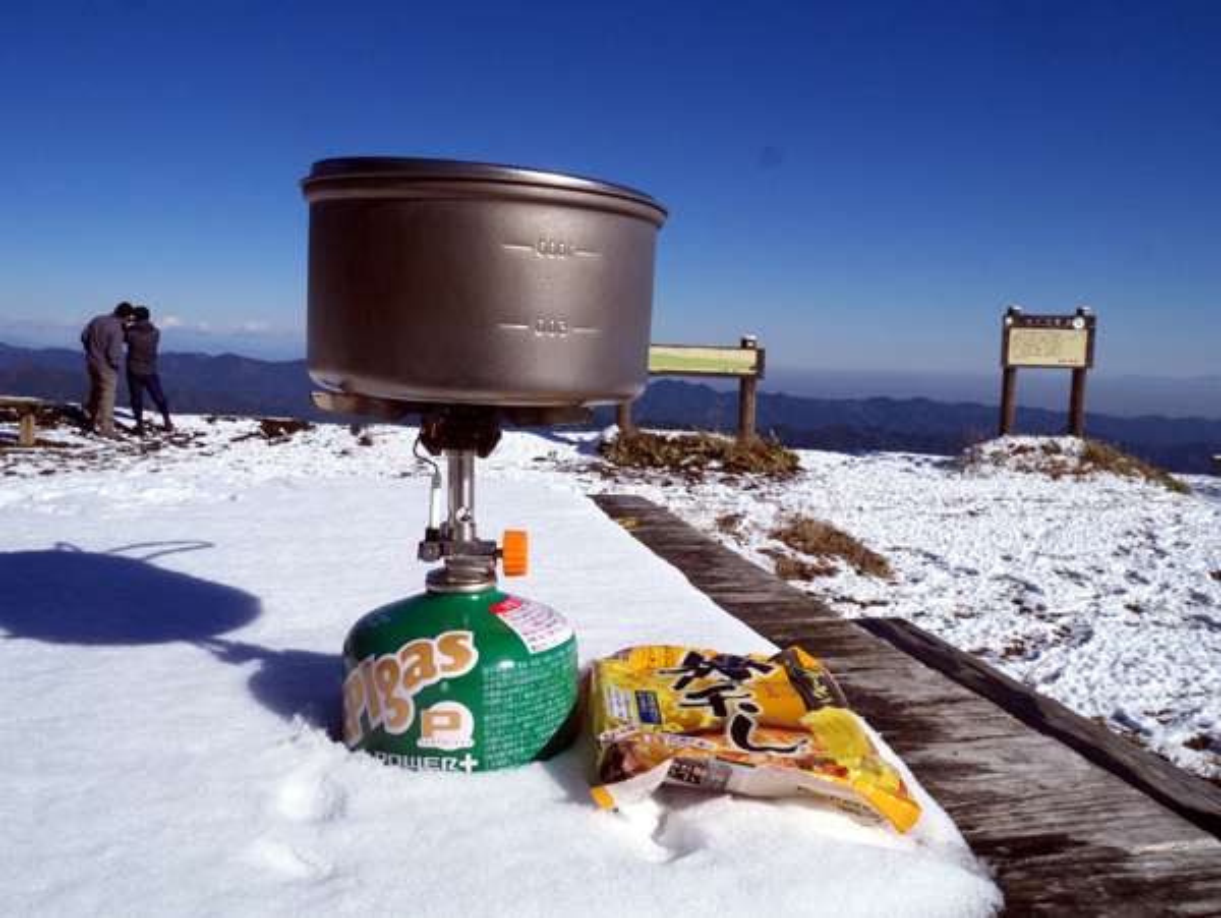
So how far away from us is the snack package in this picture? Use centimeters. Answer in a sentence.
The estimated depth of the snack package from the camera is 44.3 cm.
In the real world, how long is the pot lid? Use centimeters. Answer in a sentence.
Based on the photo, the length of the pot lid is estimated at 13.8 cm.
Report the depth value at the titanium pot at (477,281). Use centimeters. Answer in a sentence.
The depth of the titanium pot at (477,281) is 39.7 cm.
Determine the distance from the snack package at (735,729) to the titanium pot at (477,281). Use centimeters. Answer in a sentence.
The straight-line distance between the snack package at (735,729) and the titanium pot at (477,281) is 22.2 cm.
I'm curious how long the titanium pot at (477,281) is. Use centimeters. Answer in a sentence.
End to end, the titanium pot at (477,281) spans about 13.7 cm.
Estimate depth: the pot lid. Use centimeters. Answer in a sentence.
In this image, the depth of the pot lid is roughly 39.0 cm.
